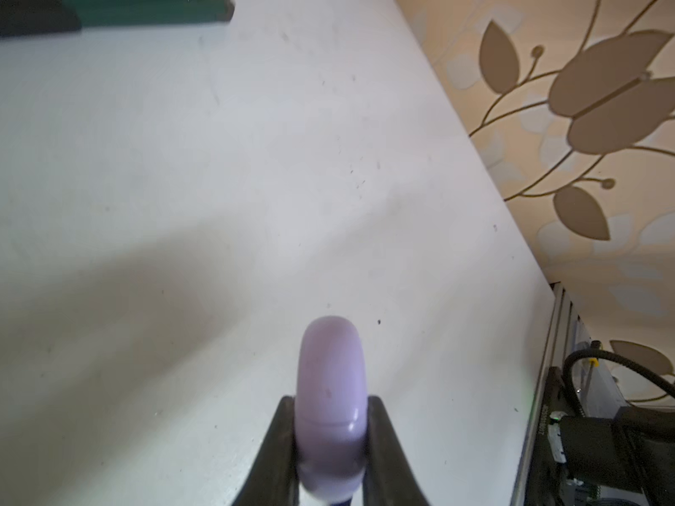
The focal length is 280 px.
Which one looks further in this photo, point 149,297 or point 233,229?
point 233,229

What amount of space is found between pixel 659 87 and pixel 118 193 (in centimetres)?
64.9

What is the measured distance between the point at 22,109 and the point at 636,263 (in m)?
0.76

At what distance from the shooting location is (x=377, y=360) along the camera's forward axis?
0.23 m

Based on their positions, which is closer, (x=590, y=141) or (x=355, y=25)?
(x=355, y=25)

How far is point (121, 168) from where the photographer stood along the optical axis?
0.529ft

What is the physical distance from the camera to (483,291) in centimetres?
37.1

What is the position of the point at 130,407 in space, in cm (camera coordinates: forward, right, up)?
(13.3, -9.9, -6.9)

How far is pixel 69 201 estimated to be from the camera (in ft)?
0.47

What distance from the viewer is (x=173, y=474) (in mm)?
136

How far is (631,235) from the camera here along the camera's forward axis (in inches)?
18.88

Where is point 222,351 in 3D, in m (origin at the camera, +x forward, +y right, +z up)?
(0.164, -0.068, -0.054)

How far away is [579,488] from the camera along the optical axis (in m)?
0.32

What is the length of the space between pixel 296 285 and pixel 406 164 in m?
0.22

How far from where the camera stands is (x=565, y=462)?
1.043 feet

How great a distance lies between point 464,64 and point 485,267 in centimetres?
37.5

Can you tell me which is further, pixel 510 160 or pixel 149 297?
pixel 510 160
